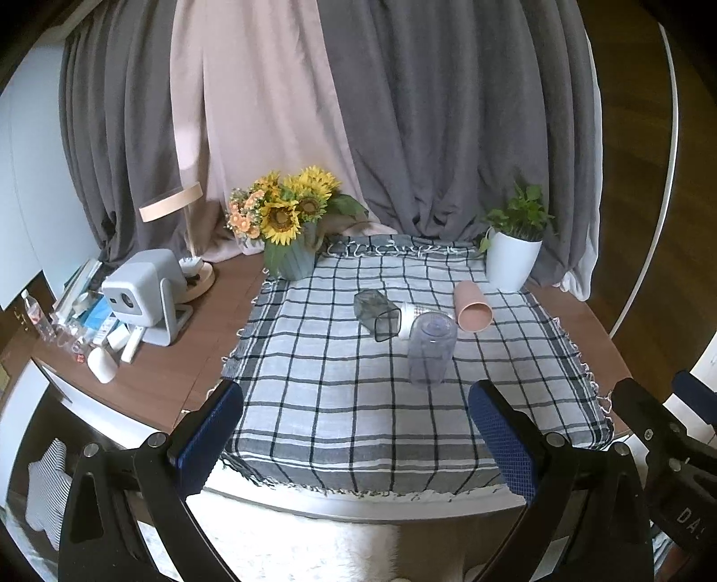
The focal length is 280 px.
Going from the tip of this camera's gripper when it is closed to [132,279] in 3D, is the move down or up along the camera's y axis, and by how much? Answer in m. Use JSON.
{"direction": "up", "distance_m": 0.084}

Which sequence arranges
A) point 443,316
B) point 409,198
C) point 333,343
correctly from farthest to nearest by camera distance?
1. point 409,198
2. point 333,343
3. point 443,316

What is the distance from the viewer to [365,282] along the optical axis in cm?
67.5

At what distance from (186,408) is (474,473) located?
489 mm

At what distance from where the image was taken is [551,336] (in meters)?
0.496

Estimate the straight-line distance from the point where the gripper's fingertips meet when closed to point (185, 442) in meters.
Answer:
0.084

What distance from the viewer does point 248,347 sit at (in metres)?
0.519

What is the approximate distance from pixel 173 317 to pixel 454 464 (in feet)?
1.994

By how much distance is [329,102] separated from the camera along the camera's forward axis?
567mm

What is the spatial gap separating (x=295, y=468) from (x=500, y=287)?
61.0 cm

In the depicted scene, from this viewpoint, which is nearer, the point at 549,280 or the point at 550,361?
the point at 550,361

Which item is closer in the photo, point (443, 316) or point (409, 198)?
point (443, 316)

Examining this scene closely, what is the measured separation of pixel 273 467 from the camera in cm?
34.7

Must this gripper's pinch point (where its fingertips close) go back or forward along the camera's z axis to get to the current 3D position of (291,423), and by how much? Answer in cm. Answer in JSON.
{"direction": "forward", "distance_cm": 25.3}

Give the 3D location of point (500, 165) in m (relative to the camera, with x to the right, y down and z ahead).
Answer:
(0.396, -0.374, 0.603)

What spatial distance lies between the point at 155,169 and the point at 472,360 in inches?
39.79

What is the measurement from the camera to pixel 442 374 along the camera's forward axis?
1.351 feet

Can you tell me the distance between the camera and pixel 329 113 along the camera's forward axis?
59.1cm

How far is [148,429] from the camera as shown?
357mm

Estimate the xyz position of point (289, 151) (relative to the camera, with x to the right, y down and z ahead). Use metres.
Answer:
(-0.170, -0.401, 0.635)

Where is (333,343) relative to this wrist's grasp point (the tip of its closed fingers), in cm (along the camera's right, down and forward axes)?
(-3.9, 4.0, 38.6)

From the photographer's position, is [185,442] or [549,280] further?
[549,280]

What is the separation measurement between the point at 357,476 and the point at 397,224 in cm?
67.3

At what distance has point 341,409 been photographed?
0.404m

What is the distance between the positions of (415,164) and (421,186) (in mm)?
67

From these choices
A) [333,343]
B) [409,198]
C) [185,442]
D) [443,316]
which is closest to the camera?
[185,442]

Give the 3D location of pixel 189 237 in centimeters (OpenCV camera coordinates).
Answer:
(-52.4, -21.3, 74.9)
